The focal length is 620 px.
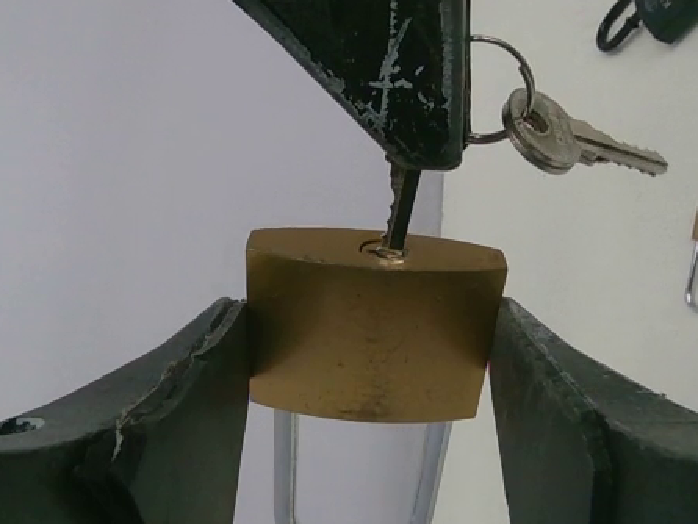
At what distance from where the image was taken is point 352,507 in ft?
2.265

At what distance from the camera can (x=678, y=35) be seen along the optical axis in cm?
44.1

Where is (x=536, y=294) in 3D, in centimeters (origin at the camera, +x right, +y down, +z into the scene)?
(17.4, 3.0, 56.6)

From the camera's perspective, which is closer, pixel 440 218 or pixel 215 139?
pixel 215 139

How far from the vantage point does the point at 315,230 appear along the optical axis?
13.9 cm

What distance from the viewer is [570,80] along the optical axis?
1.840 feet

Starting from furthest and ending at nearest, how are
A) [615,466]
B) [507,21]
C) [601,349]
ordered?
[507,21] > [601,349] > [615,466]

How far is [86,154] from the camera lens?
0.634 m

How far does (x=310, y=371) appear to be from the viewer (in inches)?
5.44

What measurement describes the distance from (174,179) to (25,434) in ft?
2.043

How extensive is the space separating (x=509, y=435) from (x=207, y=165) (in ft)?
1.980

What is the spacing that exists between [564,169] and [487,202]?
1.813ft

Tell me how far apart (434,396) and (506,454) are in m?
0.020

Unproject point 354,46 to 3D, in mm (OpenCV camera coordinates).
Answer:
(1, -40, 111)

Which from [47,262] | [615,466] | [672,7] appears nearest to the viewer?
[615,466]

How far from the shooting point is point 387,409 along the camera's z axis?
138mm

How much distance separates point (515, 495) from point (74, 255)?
59.0 centimetres

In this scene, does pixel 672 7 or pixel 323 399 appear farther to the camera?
pixel 672 7

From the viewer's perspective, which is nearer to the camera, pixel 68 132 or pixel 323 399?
pixel 323 399

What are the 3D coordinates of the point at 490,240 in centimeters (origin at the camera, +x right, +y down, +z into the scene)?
(15.1, -2.4, 64.7)

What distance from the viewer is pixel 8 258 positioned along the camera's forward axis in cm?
59.8

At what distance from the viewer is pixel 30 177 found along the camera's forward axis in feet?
2.010

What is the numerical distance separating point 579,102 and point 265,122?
34.8cm
